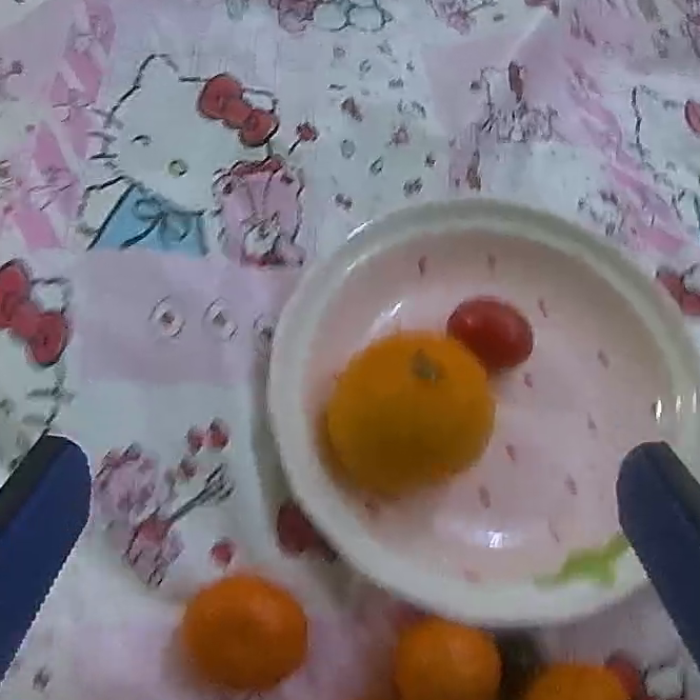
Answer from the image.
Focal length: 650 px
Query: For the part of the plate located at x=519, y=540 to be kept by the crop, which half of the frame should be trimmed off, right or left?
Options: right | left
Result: left
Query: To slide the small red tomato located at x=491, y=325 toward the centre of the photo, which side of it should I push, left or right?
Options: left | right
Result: right
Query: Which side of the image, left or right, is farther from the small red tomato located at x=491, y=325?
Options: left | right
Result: left
